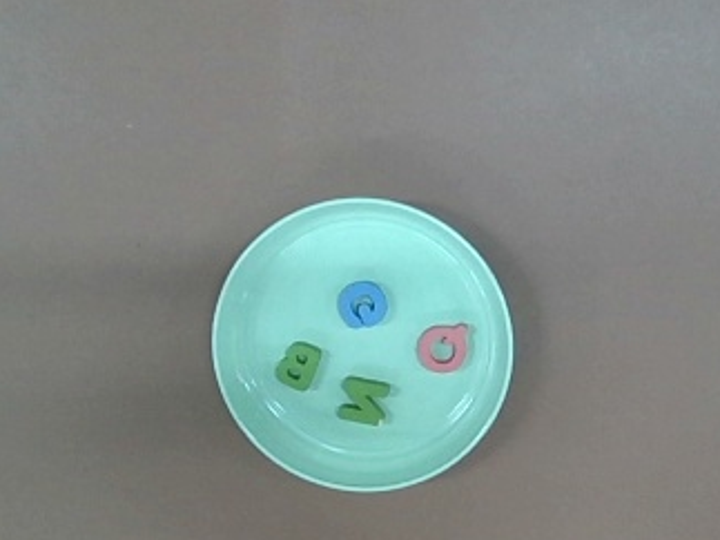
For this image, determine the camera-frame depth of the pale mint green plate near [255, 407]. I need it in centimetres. 59.8 centimetres
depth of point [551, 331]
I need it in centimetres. 57.8 centimetres
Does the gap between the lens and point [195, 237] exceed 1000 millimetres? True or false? false
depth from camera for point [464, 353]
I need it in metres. 0.580 metres
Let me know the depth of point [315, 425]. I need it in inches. 23.8 inches
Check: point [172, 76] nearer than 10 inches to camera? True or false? false
